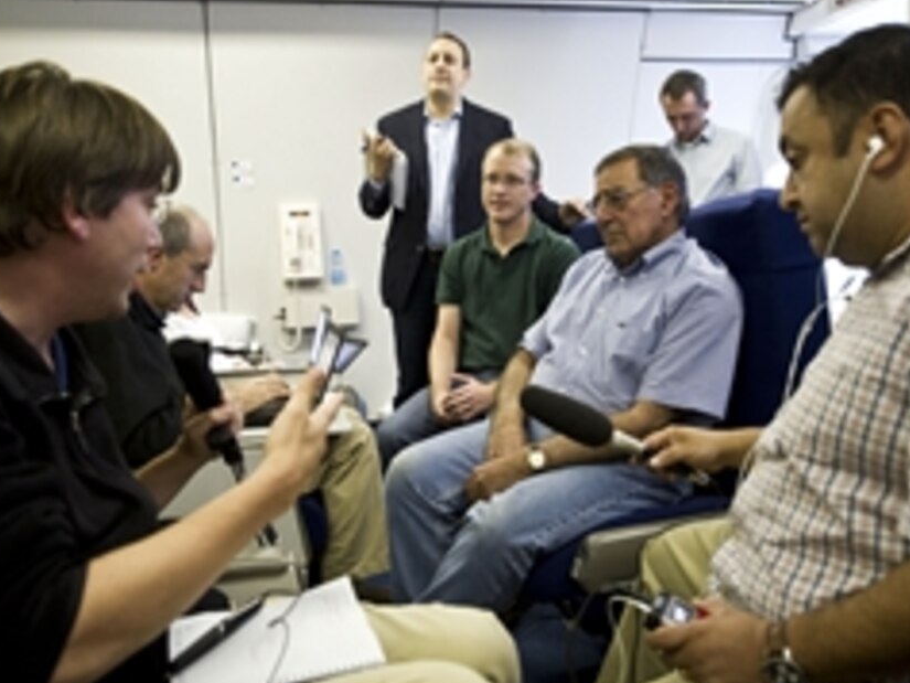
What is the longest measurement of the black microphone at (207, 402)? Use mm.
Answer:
Roughly 270 mm.
